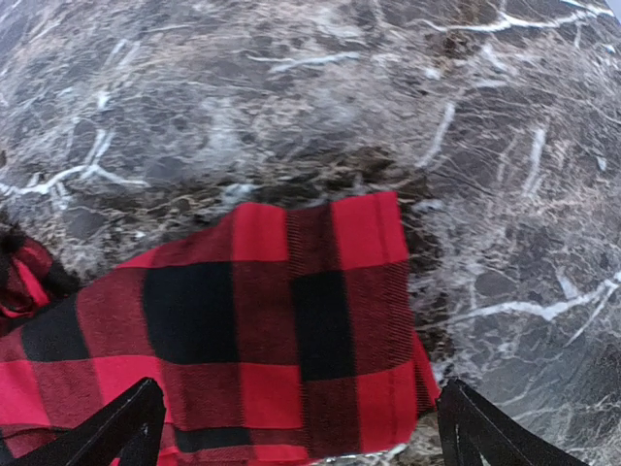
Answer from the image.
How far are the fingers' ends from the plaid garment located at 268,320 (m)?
The plaid garment located at 268,320 is 0.032 meters away.

